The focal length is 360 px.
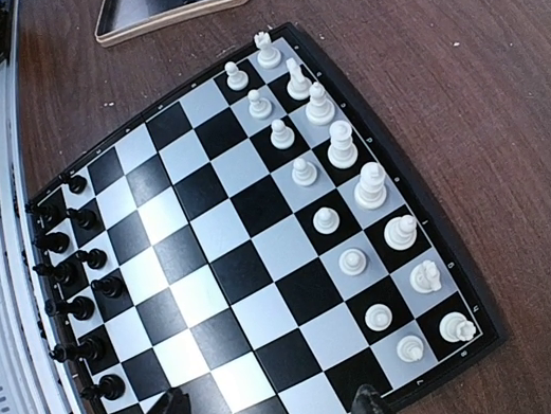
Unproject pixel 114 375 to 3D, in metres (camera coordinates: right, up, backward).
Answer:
(-0.116, -0.122, -0.222)

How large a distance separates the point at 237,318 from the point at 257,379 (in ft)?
0.14

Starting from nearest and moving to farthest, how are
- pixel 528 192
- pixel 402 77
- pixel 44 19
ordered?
pixel 528 192, pixel 402 77, pixel 44 19

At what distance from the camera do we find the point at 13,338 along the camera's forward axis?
0.869ft

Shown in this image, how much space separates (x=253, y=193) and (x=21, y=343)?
0.27 meters

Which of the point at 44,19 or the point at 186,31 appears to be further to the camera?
the point at 44,19

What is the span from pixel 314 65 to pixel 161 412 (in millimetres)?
241

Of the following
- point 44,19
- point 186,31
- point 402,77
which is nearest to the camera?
point 402,77

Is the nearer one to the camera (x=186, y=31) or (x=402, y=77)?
(x=402, y=77)

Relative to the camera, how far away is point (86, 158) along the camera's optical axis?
0.27 m

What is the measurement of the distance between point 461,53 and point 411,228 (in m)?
0.17

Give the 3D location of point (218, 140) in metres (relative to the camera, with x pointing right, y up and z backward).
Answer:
(-0.040, 0.047, -0.250)

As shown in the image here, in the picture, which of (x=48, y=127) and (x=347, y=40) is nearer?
(x=347, y=40)

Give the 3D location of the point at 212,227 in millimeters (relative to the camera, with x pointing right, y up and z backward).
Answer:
(-42, -13, -235)

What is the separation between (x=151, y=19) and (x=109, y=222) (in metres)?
0.20

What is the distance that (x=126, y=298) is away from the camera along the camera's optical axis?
0.23 metres

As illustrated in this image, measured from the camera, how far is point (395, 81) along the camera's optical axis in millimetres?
253

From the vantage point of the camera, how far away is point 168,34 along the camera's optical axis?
31.0cm

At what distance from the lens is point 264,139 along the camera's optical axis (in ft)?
0.80

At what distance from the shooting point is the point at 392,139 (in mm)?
243

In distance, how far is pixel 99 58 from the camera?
1.064ft

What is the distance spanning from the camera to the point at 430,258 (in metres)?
0.20

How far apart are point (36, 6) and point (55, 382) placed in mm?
505
